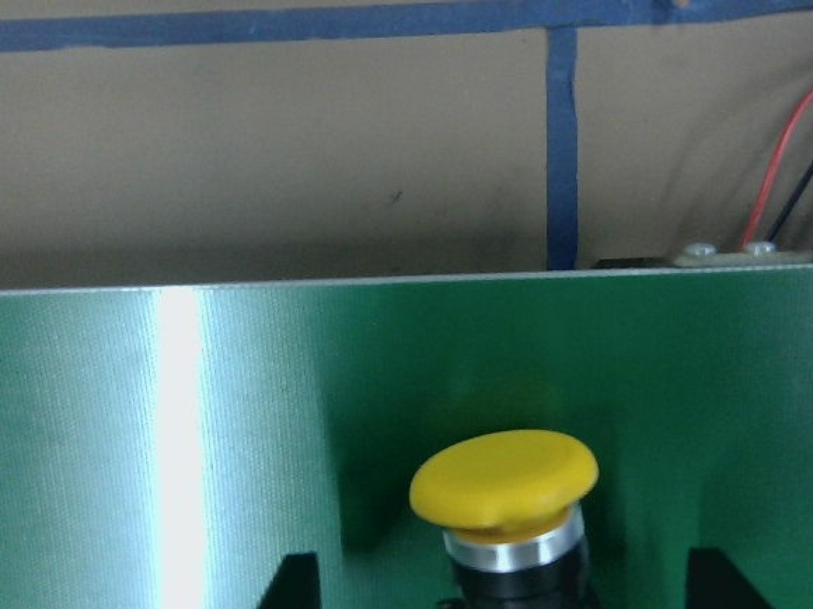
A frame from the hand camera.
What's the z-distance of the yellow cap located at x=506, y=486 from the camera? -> 13.3 cm
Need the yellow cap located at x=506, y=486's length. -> 4.0 cm
